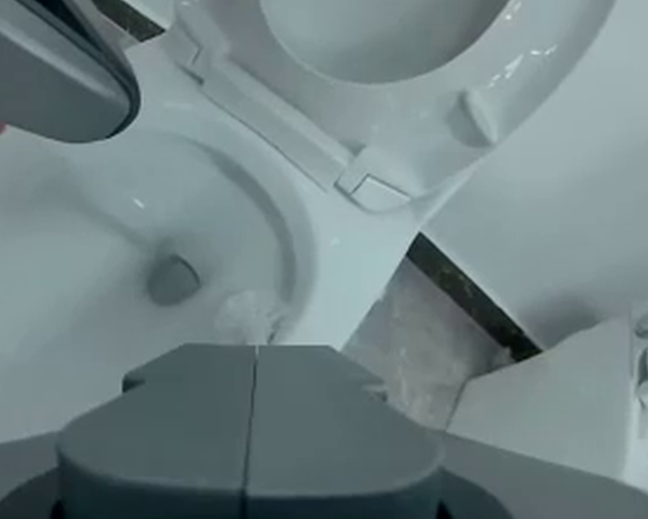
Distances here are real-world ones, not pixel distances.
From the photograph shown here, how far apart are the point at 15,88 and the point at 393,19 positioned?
33.7 cm

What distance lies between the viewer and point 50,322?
0.297 m

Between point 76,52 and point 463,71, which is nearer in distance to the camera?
point 76,52

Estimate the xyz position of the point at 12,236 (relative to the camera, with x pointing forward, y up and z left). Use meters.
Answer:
(0.241, 0.018, 0.274)

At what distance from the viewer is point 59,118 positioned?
0.255ft

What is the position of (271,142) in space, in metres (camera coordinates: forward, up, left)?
(0.348, 0.121, 0.052)

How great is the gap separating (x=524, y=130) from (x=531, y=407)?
50.9 centimetres

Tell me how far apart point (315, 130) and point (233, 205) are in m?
0.166

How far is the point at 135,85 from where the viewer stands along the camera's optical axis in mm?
95

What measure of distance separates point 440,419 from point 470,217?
466mm

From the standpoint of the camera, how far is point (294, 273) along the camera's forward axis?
35.1 cm

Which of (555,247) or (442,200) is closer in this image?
(442,200)

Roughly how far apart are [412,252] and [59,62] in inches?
35.87

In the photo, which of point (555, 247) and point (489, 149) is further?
point (555, 247)

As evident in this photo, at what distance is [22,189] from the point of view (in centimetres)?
23.7

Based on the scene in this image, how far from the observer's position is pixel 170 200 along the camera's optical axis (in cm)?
43.3

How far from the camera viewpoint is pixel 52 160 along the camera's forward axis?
259 millimetres

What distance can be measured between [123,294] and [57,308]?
12.4 centimetres

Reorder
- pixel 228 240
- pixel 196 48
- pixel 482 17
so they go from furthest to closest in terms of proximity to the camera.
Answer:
1. pixel 228 240
2. pixel 196 48
3. pixel 482 17

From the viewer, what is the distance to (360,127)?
1.102 ft

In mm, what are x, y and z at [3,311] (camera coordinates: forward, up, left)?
(236, -51, 281)

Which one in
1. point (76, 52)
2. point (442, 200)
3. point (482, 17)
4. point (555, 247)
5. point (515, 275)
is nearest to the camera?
point (76, 52)

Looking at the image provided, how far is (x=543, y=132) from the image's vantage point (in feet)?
1.934
